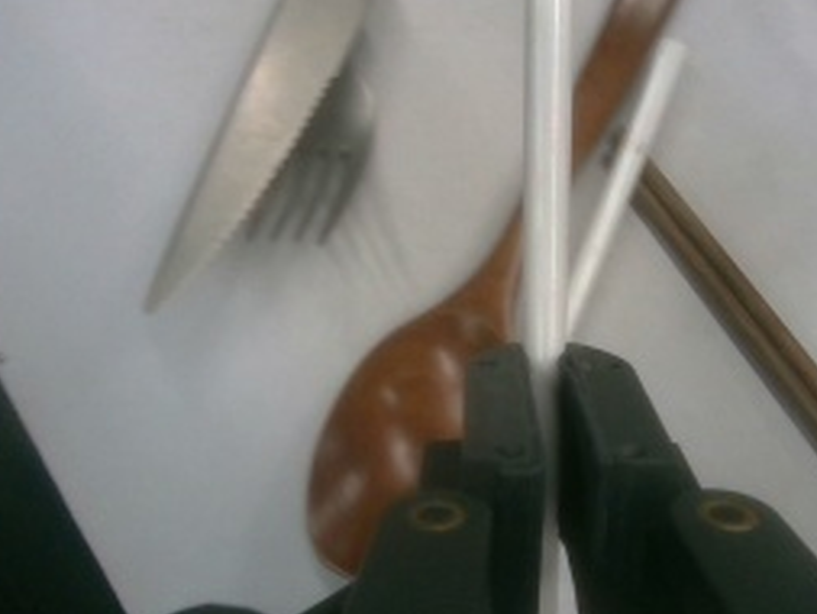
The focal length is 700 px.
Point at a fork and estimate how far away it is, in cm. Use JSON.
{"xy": [301, 201], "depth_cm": 17.9}
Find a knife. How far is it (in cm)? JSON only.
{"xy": [321, 8], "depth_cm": 17.3}
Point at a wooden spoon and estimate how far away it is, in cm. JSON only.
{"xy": [398, 408], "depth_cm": 15.8}
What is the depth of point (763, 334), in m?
0.18
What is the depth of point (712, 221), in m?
0.19
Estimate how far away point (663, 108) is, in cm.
19.1
